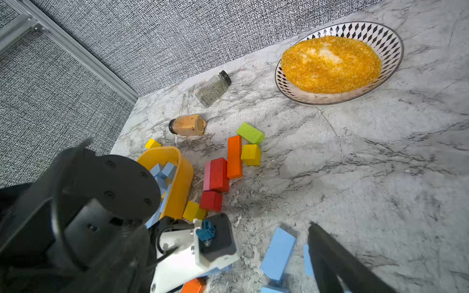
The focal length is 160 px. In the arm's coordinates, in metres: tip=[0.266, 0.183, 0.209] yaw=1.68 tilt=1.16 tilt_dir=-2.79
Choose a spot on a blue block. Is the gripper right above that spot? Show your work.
Blue block: pixel (282, 243)
Spot straight below the gripper: (294, 258)
Offset right in the picture ≈ -0.010 m
Offset up in the picture ≈ 0.016 m
Picture right, in the arm's axes = (cos(yaw), sin(yaw)) = (cos(1.68), sin(1.68)) = (-0.109, 0.994)
Picture up, in the arm's axes = (-sin(yaw), cos(yaw)) = (-0.994, -0.109)
Move = offset right × picture right + offset up × picture up = -0.010 × (-0.109, 0.994) + 0.016 × (-0.994, -0.109) = (-0.015, -0.012) m
Goal = tip + move = (0.266, 0.183) + (-0.015, -0.012) = (0.251, 0.171) m
Distance to move = √((-0.015)² + (-0.012)²) = 0.019 m
Lined up (within 0.02 m)? 0.019 < 0.02, so yes
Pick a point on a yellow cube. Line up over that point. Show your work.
Yellow cube: pixel (251, 151)
Spot straight below the gripper: (294, 258)
Offset right in the picture ≈ -0.039 m
Offset up in the picture ≈ 0.162 m
Picture right, in the arm's axes = (cos(yaw), sin(yaw)) = (cos(1.68), sin(1.68)) = (-0.109, 0.994)
Picture up, in the arm's axes = (-sin(yaw), cos(yaw)) = (-0.994, -0.109)
Move = offset right × picture right + offset up × picture up = -0.039 × (-0.109, 0.994) + 0.162 × (-0.994, -0.109) = (-0.157, -0.056) m
Goal = tip + move = (0.266, 0.183) + (-0.157, -0.056) = (0.109, 0.127) m
Distance to move = √((-0.157)² + (-0.056)²) = 0.167 m
Lined up before the move (within 0.02 m)? 0.167 ≥ 0.02, so no
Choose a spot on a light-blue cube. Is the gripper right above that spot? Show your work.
Light-blue cube: pixel (170, 168)
Spot straight below the gripper: (294, 258)
Offset right in the picture ≈ -0.249 m
Offset up in the picture ≈ 0.174 m
Picture right, in the arm's axes = (cos(yaw), sin(yaw)) = (cos(1.68), sin(1.68)) = (-0.109, 0.994)
Picture up, in the arm's axes = (-sin(yaw), cos(yaw)) = (-0.994, -0.109)
Move = offset right × picture right + offset up × picture up = -0.249 × (-0.109, 0.994) + 0.174 × (-0.994, -0.109) = (-0.146, -0.266) m
Goal = tip + move = (0.266, 0.183) + (-0.146, -0.266) = (0.120, -0.083) m
Distance to move = √((-0.146)² + (-0.266)²) = 0.303 m
Lined up (within 0.02 m)? 0.303 ≥ 0.02, so no
